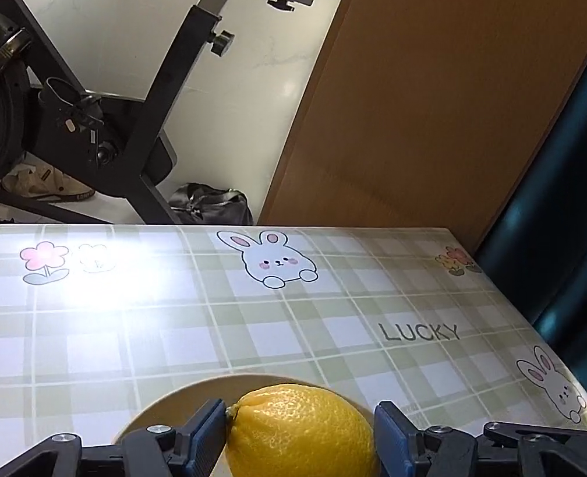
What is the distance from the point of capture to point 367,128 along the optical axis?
1.737ft

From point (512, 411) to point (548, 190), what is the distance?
1.045ft

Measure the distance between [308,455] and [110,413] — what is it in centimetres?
15.2

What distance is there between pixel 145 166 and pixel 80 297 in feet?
2.339

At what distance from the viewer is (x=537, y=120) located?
485 mm

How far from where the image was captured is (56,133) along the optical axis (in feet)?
2.962

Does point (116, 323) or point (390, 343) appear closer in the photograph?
point (116, 323)

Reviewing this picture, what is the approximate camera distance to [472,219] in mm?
576

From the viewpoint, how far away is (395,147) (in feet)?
1.764

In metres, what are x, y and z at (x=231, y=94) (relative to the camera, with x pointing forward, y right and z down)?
(1.096, -0.160, -0.381)

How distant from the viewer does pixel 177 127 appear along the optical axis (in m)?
1.143

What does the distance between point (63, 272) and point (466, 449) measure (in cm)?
29.8

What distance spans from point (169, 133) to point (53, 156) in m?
0.329

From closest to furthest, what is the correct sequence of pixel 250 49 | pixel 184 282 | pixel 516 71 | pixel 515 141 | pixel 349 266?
pixel 184 282
pixel 349 266
pixel 516 71
pixel 515 141
pixel 250 49

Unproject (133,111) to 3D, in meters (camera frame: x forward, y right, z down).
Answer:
(0.866, -0.338, -0.281)

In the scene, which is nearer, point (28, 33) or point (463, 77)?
point (463, 77)

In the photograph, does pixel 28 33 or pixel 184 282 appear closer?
pixel 184 282

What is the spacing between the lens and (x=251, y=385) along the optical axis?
237 millimetres

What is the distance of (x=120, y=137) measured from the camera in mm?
898

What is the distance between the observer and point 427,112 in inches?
19.99

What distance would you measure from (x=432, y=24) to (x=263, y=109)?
71.6 cm

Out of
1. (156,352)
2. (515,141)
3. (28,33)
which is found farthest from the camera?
(28,33)

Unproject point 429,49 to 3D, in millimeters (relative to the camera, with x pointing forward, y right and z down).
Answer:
(464, 157, -228)
